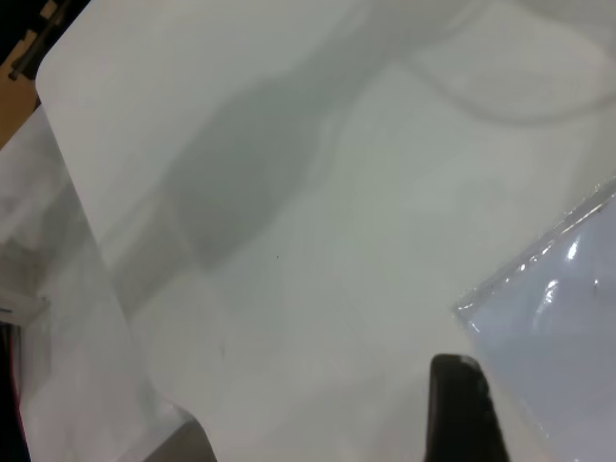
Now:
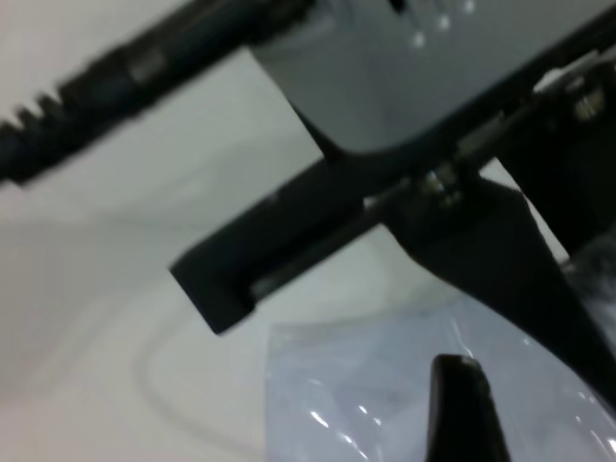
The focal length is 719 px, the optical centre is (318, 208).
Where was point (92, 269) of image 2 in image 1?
[343, 158]
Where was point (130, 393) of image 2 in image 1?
[401, 247]
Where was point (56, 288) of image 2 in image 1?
[318, 179]
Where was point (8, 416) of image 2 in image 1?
[310, 280]
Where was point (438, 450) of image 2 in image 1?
on the gripper
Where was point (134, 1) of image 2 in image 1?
out of view
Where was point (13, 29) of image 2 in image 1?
out of view
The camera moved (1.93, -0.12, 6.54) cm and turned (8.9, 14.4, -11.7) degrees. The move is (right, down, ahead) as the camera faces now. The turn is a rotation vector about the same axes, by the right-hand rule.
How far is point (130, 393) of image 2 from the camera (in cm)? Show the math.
Same point in image 1: (401, 247)
Lens distortion: small
With the camera's turn undone = (401, 247) rotated by (-8.9, -14.4, 11.7) degrees = (198, 359)
Disparity in x = 198 - 130 = 68 px
Pixels from centre = 198 - 318 = -120 px
Depth = (focal length × move right - pixels from centre × move ahead) / disparity = (719 × 1.93 - (-120) × 6.54) / 68 = (1387.67 - (-784.8)) / 68 = 2172.47 / 68 = 31.9 cm
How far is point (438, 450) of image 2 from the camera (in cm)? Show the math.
Same point in image 1: it moves with the camera, so can't triangulate
Estimated depth ≈ 9.3 cm
